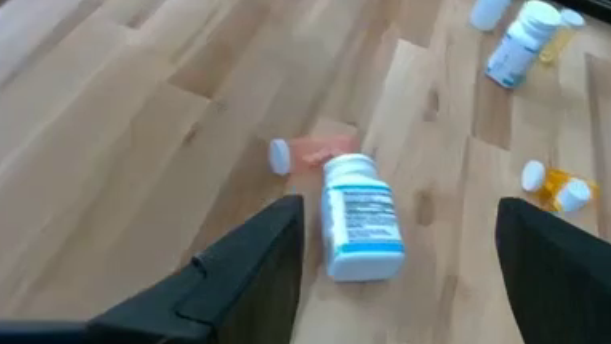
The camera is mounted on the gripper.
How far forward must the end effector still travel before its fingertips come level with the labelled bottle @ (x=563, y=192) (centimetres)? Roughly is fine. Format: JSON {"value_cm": 24}
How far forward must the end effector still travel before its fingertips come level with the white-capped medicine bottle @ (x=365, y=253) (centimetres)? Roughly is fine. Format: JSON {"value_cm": 19}
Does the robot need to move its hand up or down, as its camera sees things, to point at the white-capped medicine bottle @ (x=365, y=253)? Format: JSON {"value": "down"}
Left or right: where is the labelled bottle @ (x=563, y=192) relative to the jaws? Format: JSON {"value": "right"}
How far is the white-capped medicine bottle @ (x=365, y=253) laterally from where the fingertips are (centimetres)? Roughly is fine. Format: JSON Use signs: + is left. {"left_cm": 1}
